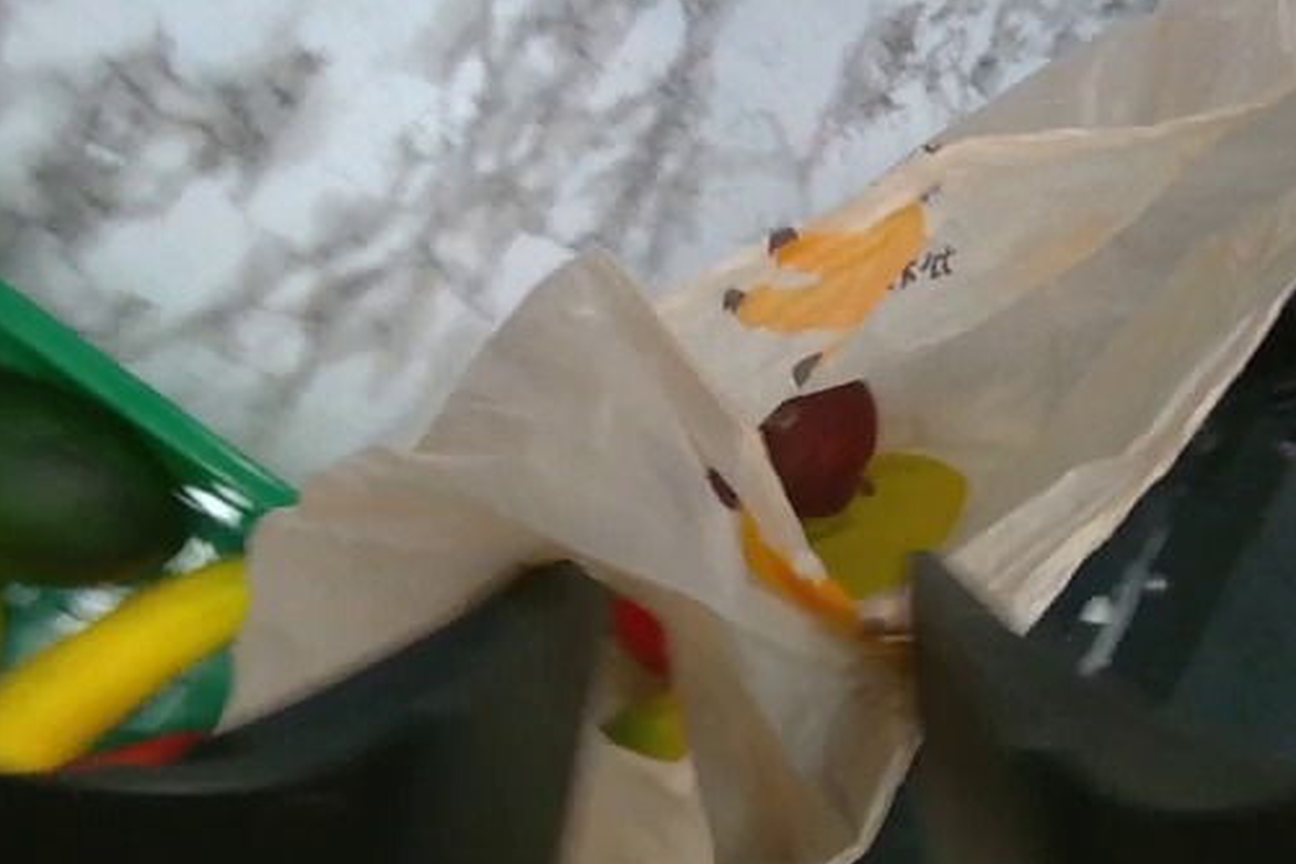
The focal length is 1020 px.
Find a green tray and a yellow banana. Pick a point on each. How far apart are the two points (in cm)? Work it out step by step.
Green tray: at (1, 329), depth ≈ 32.4 cm
Yellow banana: at (53, 704), depth ≈ 31.6 cm
Gap across the image ≈ 12.1 cm
Depth gap = 32.4 − 31.6 = 0.8 cm
Total distance = √(gap across the image² + depth gap²) = √(12.1² + 0.8²) = 12.1 cm
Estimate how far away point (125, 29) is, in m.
0.378
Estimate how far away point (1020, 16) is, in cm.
58.3
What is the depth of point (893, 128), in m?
0.533
